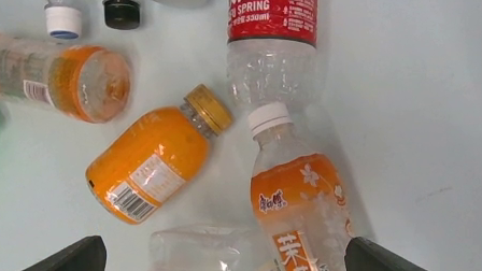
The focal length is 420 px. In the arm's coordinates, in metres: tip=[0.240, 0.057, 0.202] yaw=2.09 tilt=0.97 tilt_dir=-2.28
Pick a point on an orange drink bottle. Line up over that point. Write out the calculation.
Orange drink bottle: pixel (83, 81)
Going straight down, the gripper lands at: (318, 222)
Offset right in the picture ≈ -0.186 m
Offset up in the picture ≈ 0.111 m
Picture right, in the arm's axes = (cos(yaw), sin(yaw)) = (cos(2.09), sin(2.09)) = (-0.496, 0.868)
Picture up, in the arm's axes = (-sin(yaw), cos(yaw)) = (-0.868, -0.496)
Move = offset right × picture right + offset up × picture up = -0.186 × (-0.496, 0.868) + 0.111 × (-0.868, -0.496) = (-0.004, -0.217) m
New position = tip + move = (0.240, 0.057) + (-0.004, -0.217) = (0.236, -0.160) m
Length of the move = √((-0.004)² + (-0.217)²) = 0.217 m
Already lined up (within 0.02 m)? 0.217 ≥ 0.02, so no
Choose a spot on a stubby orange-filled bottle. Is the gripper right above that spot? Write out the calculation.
Stubby orange-filled bottle: pixel (161, 151)
Going straight down, the gripper lands at: (318, 222)
Offset right in the picture ≈ -0.114 m
Offset up in the picture ≈ 0.051 m
Picture right, in the arm's axes = (cos(yaw), sin(yaw)) = (cos(2.09), sin(2.09)) = (-0.496, 0.868)
Picture up, in the arm's axes = (-sin(yaw), cos(yaw)) = (-0.868, -0.496)
Move = offset right × picture right + offset up × picture up = -0.114 × (-0.496, 0.868) + 0.051 × (-0.868, -0.496) = (0.012, -0.124) m
New position = tip + move = (0.240, 0.057) + (0.012, -0.124) = (0.252, -0.067) m
Length of the move = √(0.012² + (-0.124)²) = 0.125 m
Lined up (within 0.02 m)? 0.125 ≥ 0.02, so no
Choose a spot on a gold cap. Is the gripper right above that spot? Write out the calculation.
Gold cap: pixel (202, 99)
Going straight down, the gripper lands at: (318, 222)
Offset right in the picture ≈ -0.090 m
Offset up in the picture ≈ 0.090 m
Picture right, in the arm's axes = (cos(yaw), sin(yaw)) = (cos(2.09), sin(2.09)) = (-0.496, 0.868)
Picture up, in the arm's axes = (-sin(yaw), cos(yaw)) = (-0.868, -0.496)
Move = offset right × picture right + offset up × picture up = -0.090 × (-0.496, 0.868) + 0.090 × (-0.868, -0.496) = (-0.033, -0.123) m
New position = tip + move = (0.240, 0.057) + (-0.033, -0.123) = (0.207, -0.066) m
Length of the move = √((-0.033)² + (-0.123)²) = 0.127 m
Lined up (within 0.02 m)? 0.127 ≥ 0.02, so no
